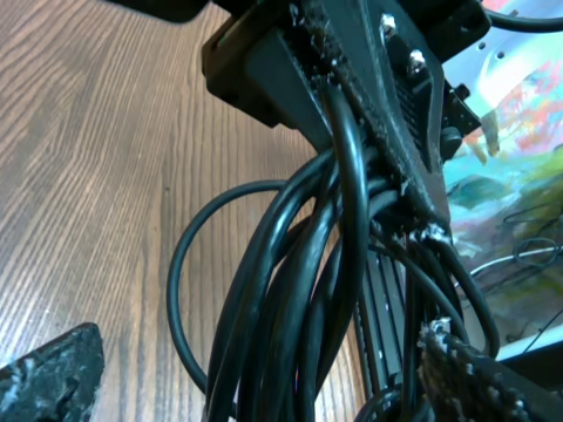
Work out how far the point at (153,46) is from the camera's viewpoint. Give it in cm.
Somewhere near 44 cm.
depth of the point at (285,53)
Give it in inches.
Approximately 5 in.
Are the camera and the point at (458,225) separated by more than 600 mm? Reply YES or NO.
YES
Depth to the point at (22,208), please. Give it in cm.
About 26 cm.
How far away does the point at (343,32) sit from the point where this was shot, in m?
It's 0.11 m away.
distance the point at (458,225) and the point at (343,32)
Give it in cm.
147 cm
